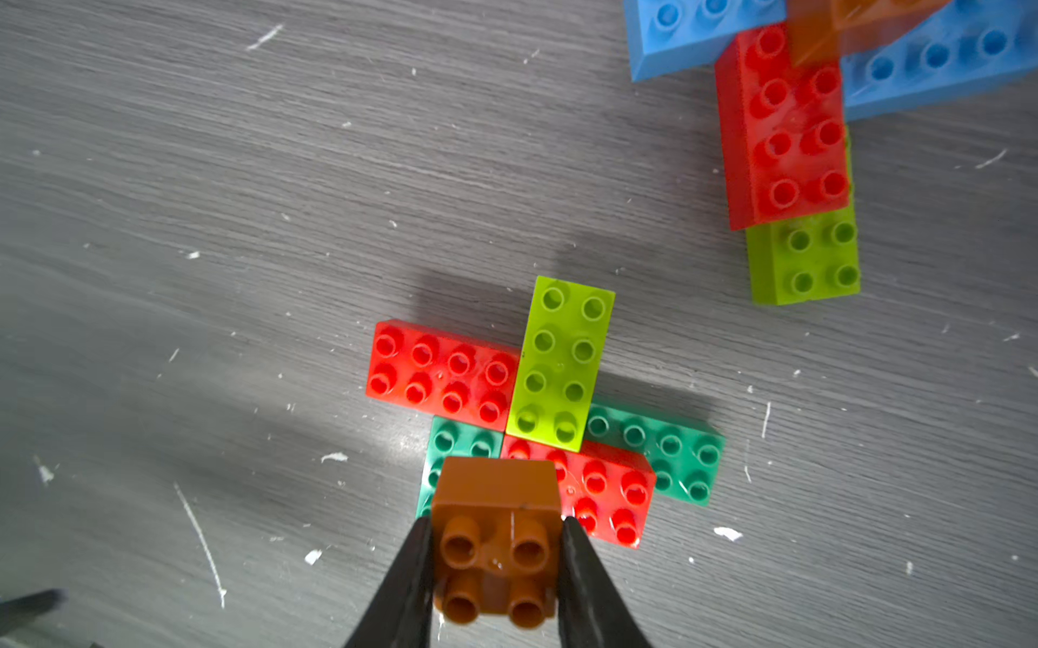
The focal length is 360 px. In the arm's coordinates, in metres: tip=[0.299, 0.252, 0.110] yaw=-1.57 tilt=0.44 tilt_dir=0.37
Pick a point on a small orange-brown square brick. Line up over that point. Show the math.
Small orange-brown square brick: pixel (495, 503)
Going straight down, the gripper lands at: (502, 533)
Error right in the image ≈ 0.000 m
Error up in the image ≈ 0.013 m
Image right, in the arm's axes = (cos(yaw), sin(yaw)) = (cos(-1.57), sin(-1.57)) = (0.001, -1.000)
Image up, in the arm's axes = (-sin(yaw), cos(yaw)) = (1.000, 0.001)
Move = error right × image right + error up × image up = 0.000 × (0.001, -1.000) + 0.013 × (1.000, 0.001) = (0.013, 0.000) m
Goal = tip + move = (0.299, 0.252) + (0.013, 0.000) = (0.312, 0.252) m
Distance to move = √(0.013² + 0.000²) = 0.013 m
Lined up before the move (within 0.02 m)? 0.013 < 0.02, so yes
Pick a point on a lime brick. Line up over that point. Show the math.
Lime brick: pixel (571, 309)
Going straight down, the gripper lands at: (502, 533)
Error right in the image ≈ 0.018 m
Error up in the image ≈ 0.055 m
Image right, in the arm's axes = (cos(yaw), sin(yaw)) = (cos(-1.57), sin(-1.57)) = (0.001, -1.000)
Image up, in the arm's axes = (-sin(yaw), cos(yaw)) = (1.000, 0.001)
Move = error right × image right + error up × image up = 0.018 × (0.001, -1.000) + 0.055 × (1.000, 0.001) = (0.055, -0.018) m
Goal = tip + move = (0.299, 0.252) + (0.055, -0.018) = (0.354, 0.234) m
Distance to move = √(0.055² + (-0.018)²) = 0.058 m
Lined up before the move (within 0.02 m)? 0.058 ≥ 0.02, so no
